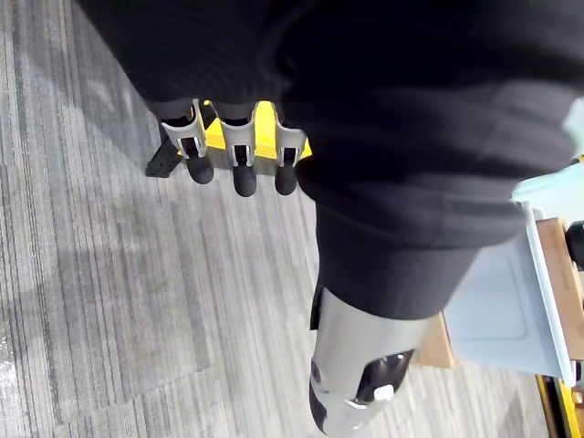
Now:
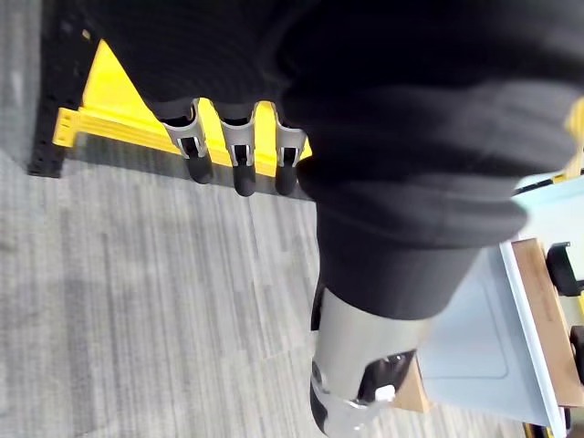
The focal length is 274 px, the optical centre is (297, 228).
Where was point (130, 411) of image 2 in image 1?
[229, 353]
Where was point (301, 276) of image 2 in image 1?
hidden
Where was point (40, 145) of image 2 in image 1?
[157, 154]
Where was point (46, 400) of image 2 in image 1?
[176, 343]
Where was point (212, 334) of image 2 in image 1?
[276, 299]
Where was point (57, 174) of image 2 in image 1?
[166, 175]
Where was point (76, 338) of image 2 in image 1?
[191, 299]
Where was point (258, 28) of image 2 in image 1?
on the gripper
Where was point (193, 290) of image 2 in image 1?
[261, 265]
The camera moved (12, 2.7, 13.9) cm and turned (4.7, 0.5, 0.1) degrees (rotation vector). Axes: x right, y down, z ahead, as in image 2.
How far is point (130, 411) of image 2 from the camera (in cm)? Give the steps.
Match in image 1: (229, 353)
Lens distortion: small
Without the rotation = (229, 353) rotated by (-4.7, -0.5, -0.1) degrees = (224, 382)
Shift in x = 224 - 130 = 94 px
Pixels from centre = 224 - 297 = -73 px
Depth = (focal length * move right - pixels from centre * move ahead) / shift = (274 * 12 - (-73) * 13.9) / 94 = (3288 - (-1014.7)) / 94 = 4302.7 / 94 = 45.8 cm
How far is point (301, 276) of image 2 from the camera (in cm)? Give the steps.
Match in image 1: hidden, so can't triangulate
Depth ~ 82.2 cm
